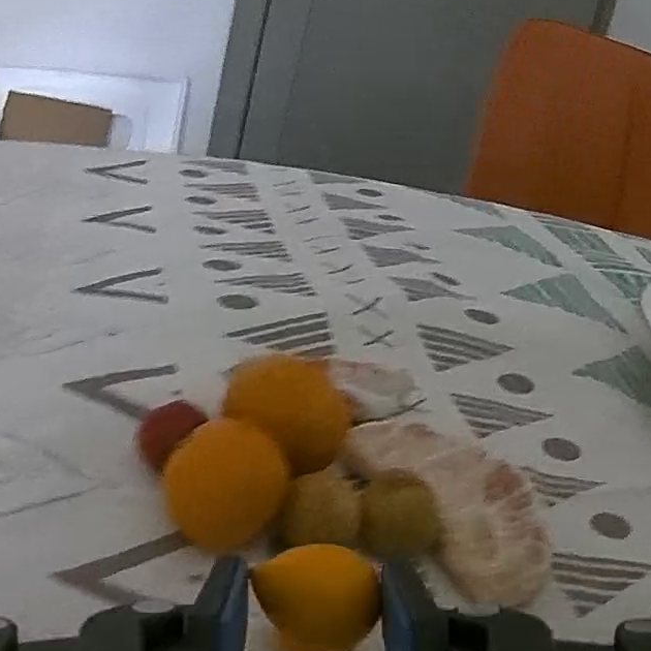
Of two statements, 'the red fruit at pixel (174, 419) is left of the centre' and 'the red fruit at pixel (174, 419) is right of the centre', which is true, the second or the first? the first
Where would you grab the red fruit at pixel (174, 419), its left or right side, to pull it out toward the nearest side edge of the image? left
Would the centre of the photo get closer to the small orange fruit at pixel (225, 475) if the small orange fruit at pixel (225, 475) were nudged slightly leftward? no
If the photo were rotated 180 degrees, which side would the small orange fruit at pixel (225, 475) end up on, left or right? right
